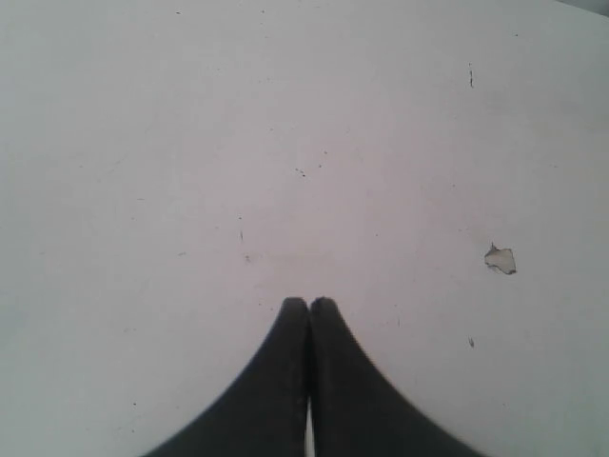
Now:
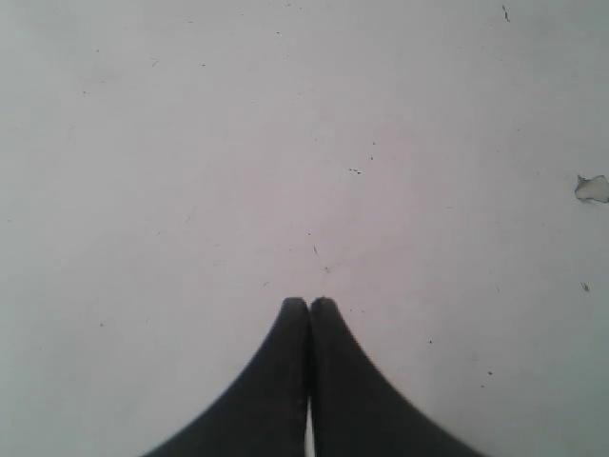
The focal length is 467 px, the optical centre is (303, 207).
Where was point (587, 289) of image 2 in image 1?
[472, 345]
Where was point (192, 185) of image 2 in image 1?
[131, 130]
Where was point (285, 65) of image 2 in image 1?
[261, 46]
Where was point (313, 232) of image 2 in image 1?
[244, 219]
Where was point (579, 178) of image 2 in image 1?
[492, 245]
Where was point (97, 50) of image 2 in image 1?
out of view
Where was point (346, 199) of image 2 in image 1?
[285, 197]
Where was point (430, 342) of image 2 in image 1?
hidden
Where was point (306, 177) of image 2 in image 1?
[252, 163]
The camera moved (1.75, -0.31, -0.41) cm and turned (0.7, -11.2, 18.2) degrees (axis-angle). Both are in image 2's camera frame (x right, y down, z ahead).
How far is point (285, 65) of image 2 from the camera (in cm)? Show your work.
In image 1: (261, 46)
Lens distortion: small
With the camera's turn undone = (261, 46) rotated by (-0.7, 11.2, -18.2) degrees = (304, 60)
Shift in x = 304 − 285 = 19 px
Pixels from centre = 304 − 303 = 1 px
Depth = (focal length × move right − pixels from centre × move ahead) ÷ shift = (467 × 1.75 − 1 × (-0.41)) ÷ 19 = (817.25 − (-0.41)) ÷ 19 = 817.66 ÷ 19 = 43.0 cm
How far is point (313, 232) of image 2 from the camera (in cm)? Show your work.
In image 1: (244, 219)
Lens distortion: small
With the camera's turn undone = (244, 219) rotated by (-0.7, 11.2, -18.2) degrees = (342, 228)
Shift in x = 342 − 313 = 29 px
Pixels from centre = 342 − 303 = 39 px
Depth = (focal length × move right − pixels from centre × move ahead) ÷ shift = (467 × 1.75 − 39 × (-0.41)) ÷ 29 = (817.25 − (-15.99)) ÷ 29 = 833.24 ÷ 29 = 28.7 cm
